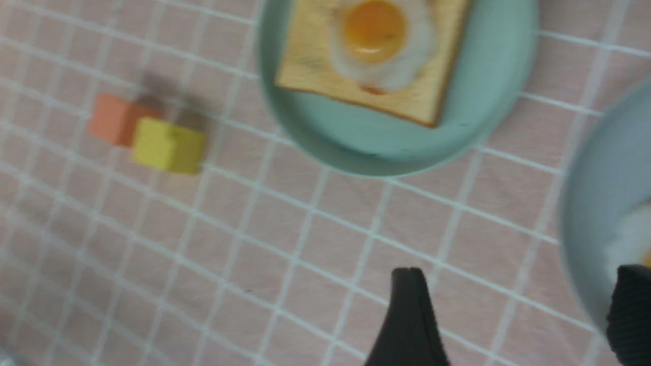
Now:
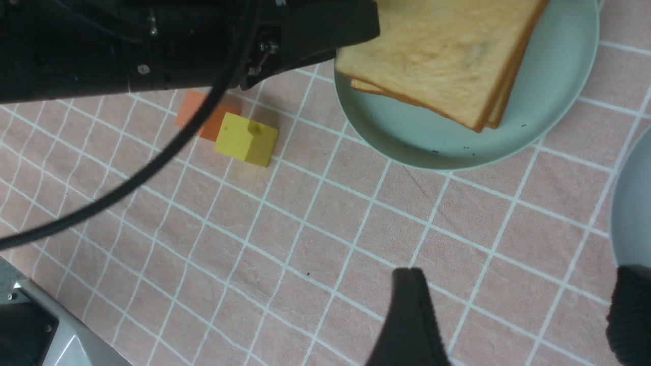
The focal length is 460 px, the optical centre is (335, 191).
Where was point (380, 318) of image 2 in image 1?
[328, 336]
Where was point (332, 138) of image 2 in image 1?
[264, 142]
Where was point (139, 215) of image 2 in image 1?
[60, 230]
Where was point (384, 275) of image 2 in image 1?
[329, 289]
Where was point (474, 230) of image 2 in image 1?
[418, 238]
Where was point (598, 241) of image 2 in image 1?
[548, 248]
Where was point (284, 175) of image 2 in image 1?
[215, 183]
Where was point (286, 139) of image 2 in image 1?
[214, 142]
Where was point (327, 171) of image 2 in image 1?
[261, 178]
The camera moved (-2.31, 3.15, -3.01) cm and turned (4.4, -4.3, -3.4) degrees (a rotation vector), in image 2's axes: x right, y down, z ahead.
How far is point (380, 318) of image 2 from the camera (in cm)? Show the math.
In image 1: (328, 336)
Lens distortion: small
With the camera's turn undone = (328, 336) rotated by (-4.4, 4.3, 3.4) degrees = (353, 376)
Shift in y = 376 - 318 = 58 px
Pixels from centre = 376 - 191 = 185 px
Depth = (focal length · move down - pixels from centre · move ahead) / shift = (460 · 3.15 - 185 · (-3.01)) / 58 = (1449 - (-556.85)) / 58 = 2005.85 / 58 = 34.6 cm
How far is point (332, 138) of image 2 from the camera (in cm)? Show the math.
In image 1: (264, 142)
Lens distortion: small
With the camera's turn undone = (264, 142) rotated by (-4.4, 4.3, 3.4) degrees = (301, 175)
Shift in y = 175 - 138 = 37 px
Pixels from centre = 175 - 191 = -16 px
Depth = (focal length · move down - pixels from centre · move ahead) / shift = (460 · 3.15 - (-16) · (-3.01)) / 37 = (1449 - 48.16) / 37 = 1400.84 / 37 = 37.9 cm
